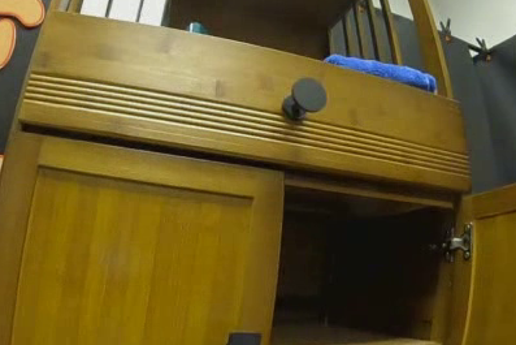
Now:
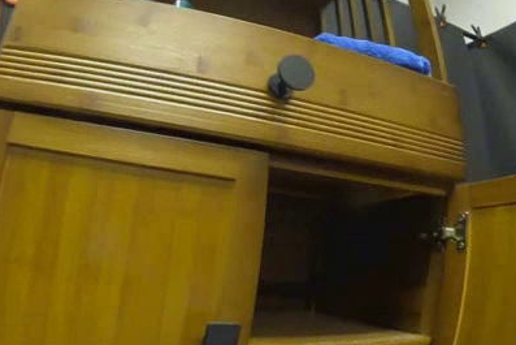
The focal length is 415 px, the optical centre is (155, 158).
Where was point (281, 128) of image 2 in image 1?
[295, 148]
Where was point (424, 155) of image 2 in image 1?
[431, 170]
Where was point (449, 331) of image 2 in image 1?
[457, 337]
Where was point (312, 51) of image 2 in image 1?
[323, 73]
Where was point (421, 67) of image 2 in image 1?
[427, 84]
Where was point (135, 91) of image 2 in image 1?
[158, 115]
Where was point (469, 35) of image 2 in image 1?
[474, 48]
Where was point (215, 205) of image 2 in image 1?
[234, 221]
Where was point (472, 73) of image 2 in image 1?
[478, 86]
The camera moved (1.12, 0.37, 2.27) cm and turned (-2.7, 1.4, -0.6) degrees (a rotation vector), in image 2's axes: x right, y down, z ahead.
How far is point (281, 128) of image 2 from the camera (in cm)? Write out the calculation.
Match in image 1: (295, 148)
Lens distortion: too large to triangulate
Depth by eye ≈ 38.2 cm
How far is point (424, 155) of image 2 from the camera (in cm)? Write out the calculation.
Match in image 1: (431, 170)
Lens distortion: too large to triangulate
Depth by eye ≈ 40.5 cm
